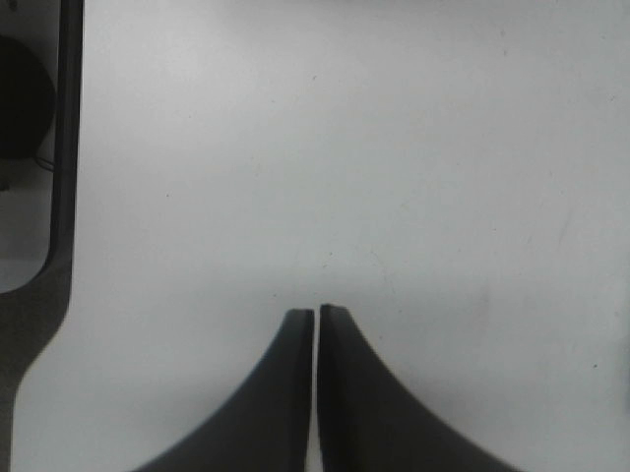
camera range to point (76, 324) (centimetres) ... 26
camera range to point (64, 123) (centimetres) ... 25
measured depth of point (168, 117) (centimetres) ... 25
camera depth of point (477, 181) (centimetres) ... 27
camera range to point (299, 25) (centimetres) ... 26
